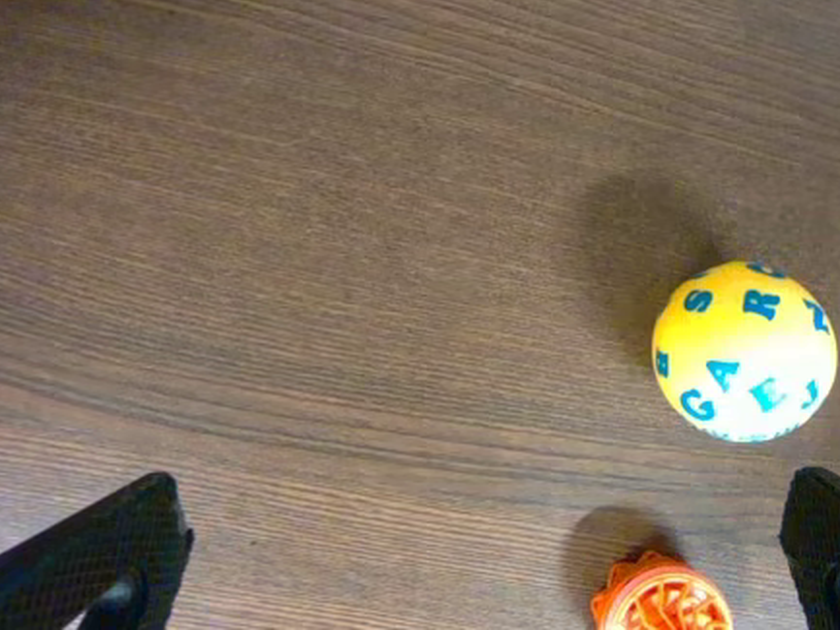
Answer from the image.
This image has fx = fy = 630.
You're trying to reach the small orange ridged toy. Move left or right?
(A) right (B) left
(A)
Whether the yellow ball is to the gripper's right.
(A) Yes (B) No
(A)
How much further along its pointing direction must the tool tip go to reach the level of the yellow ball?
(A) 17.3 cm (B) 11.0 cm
(B)
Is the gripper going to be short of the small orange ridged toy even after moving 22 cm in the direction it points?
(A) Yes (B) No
(B)
